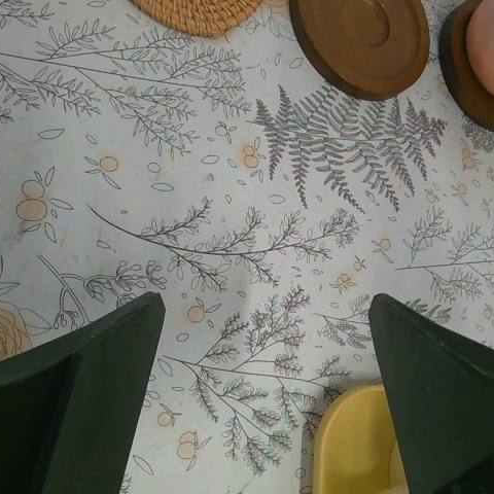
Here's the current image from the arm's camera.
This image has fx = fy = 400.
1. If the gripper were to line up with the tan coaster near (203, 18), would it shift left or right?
The lateral correction needed for the tan coaster near (203, 18) is to the left.
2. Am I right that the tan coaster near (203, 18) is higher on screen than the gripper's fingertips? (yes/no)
Yes.
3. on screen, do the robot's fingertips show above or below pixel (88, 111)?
The robot's fingertips appear below pixel (88, 111) in the picture.
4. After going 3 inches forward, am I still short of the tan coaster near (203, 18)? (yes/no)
Yes.
